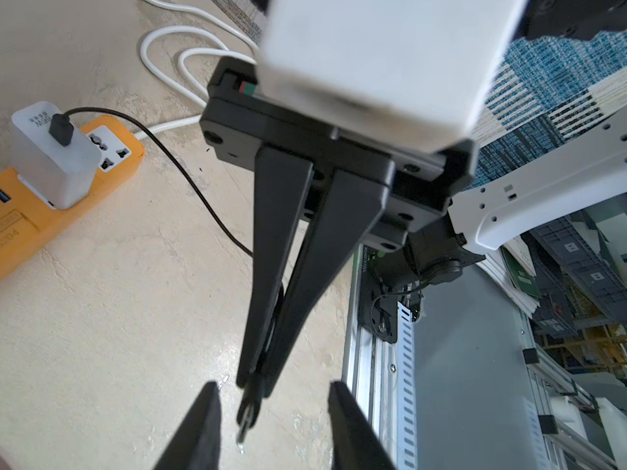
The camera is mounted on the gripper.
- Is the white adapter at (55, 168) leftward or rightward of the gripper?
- Left
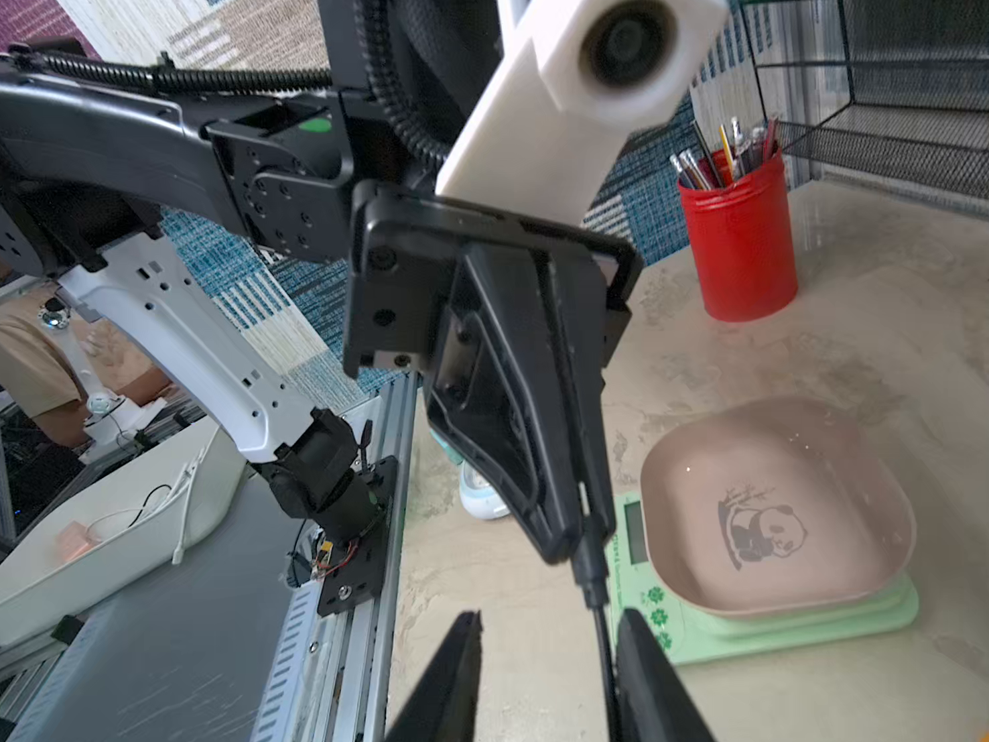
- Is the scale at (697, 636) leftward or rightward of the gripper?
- Right
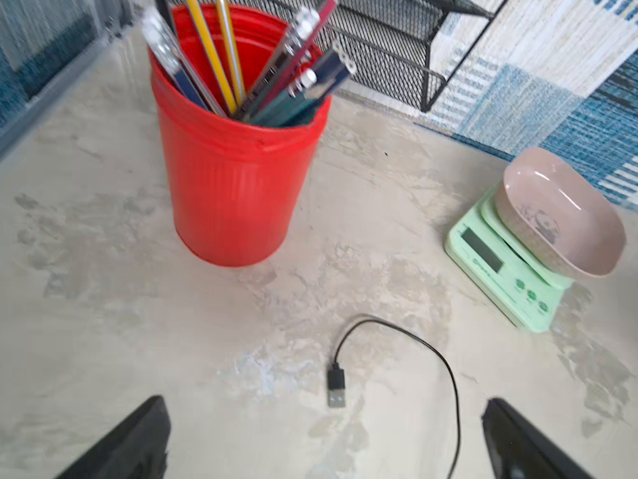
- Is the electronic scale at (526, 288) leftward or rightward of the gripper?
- Right
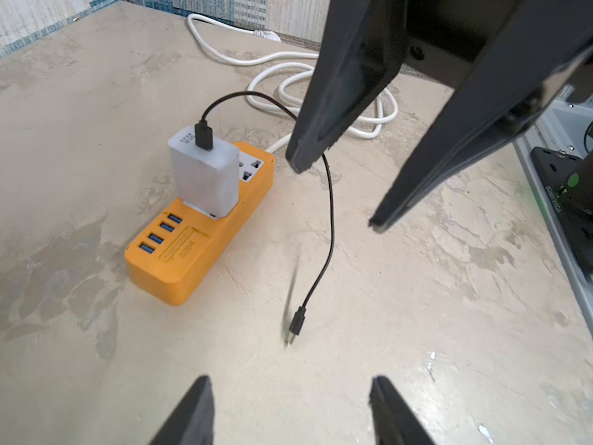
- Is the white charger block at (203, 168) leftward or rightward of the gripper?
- Left
